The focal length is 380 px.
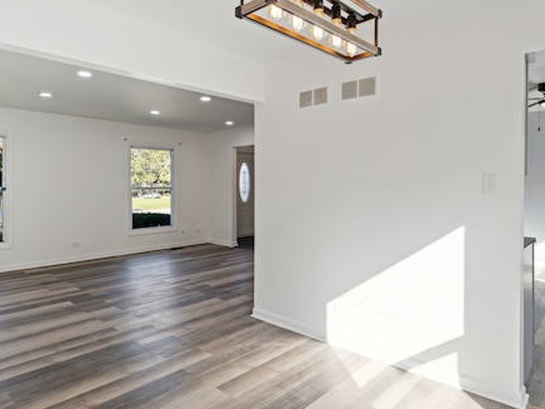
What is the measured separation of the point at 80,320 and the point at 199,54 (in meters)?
2.85

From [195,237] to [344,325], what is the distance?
580 centimetres

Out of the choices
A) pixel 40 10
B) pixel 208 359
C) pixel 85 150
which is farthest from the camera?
pixel 85 150

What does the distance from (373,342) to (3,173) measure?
19.4 ft

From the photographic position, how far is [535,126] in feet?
21.5

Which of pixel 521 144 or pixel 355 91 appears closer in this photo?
pixel 521 144

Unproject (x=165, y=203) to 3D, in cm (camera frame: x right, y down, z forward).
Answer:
(-231, -4, 811)

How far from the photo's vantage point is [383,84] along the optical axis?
3.02 meters

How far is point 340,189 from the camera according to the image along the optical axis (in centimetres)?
329

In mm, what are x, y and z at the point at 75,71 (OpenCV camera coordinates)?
(-2048, -1379, 3822)

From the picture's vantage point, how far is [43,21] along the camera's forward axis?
2.31 meters

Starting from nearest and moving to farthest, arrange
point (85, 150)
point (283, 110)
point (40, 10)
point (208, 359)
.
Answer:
point (40, 10) < point (208, 359) < point (283, 110) < point (85, 150)

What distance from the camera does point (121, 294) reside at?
4.73m

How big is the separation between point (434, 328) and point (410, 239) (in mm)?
644

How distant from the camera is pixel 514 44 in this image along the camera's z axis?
246cm

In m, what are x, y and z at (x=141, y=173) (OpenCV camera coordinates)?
(-2.67, -0.65, 7.63)

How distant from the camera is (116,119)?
6800 mm

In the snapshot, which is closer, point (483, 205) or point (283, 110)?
point (483, 205)

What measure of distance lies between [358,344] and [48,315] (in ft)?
10.3

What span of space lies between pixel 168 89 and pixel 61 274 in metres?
3.34

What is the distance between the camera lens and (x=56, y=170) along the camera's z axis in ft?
20.8

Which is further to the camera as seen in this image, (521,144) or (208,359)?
(208,359)

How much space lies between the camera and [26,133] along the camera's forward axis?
595 cm
